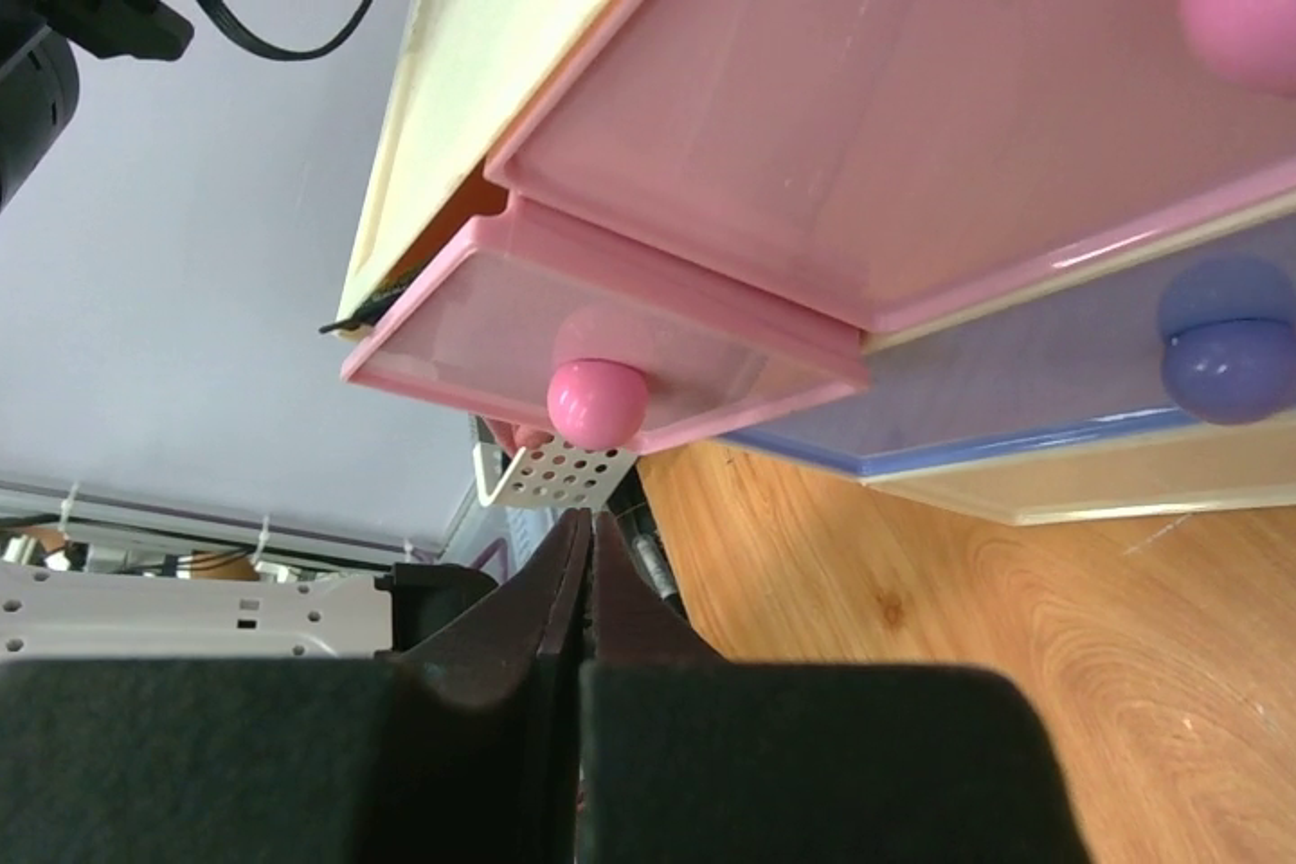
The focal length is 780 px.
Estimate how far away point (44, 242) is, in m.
0.53
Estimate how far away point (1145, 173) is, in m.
0.09
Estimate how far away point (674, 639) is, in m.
0.08
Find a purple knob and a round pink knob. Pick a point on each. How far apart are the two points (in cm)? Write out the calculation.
Purple knob: at (1233, 360), depth ≈ 12.1 cm
Round pink knob: at (596, 395), depth ≈ 14.0 cm
Difference in the image plane ≈ 10.1 cm
Depth difference = 14.0 - 12.1 = 1.9 cm
Distance = √(difference in the image plane² + depth difference²) = √(10.1² + 1.9²) = 10.3 cm
